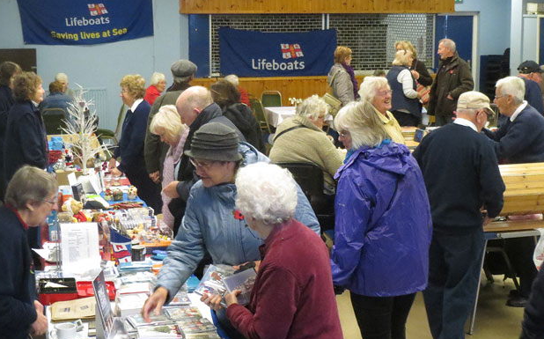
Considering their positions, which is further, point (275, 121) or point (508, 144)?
point (275, 121)

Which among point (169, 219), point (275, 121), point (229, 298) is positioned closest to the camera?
point (229, 298)

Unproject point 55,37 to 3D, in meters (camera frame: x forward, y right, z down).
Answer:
(12.38, -3.62, -2.21)

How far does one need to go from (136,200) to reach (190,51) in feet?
25.2

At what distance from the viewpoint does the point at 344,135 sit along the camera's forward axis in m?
3.73

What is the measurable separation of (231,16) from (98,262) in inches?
390

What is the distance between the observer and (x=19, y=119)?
6.26 meters

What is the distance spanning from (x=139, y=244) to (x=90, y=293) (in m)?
0.77

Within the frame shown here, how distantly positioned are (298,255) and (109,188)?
3.73m

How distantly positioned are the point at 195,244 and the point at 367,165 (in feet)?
2.99

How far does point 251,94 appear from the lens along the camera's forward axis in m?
13.1

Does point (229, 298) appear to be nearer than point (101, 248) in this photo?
Yes

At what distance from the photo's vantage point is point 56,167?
270 inches

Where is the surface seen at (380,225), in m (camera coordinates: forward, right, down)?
(3.49, 0.51, 0.27)

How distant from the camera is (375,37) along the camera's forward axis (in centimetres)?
1400

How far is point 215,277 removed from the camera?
3015 mm

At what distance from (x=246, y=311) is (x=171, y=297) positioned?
1.71 ft

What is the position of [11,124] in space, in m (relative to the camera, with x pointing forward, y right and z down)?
(6.32, -2.23, -0.38)

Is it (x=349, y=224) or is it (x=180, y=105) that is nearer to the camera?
(x=349, y=224)

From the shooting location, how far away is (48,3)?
1226 cm

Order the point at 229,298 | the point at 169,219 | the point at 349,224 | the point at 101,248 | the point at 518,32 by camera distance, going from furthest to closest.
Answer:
the point at 518,32 > the point at 169,219 > the point at 101,248 > the point at 349,224 > the point at 229,298

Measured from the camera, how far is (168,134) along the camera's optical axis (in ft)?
17.0

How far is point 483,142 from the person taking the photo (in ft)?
14.4
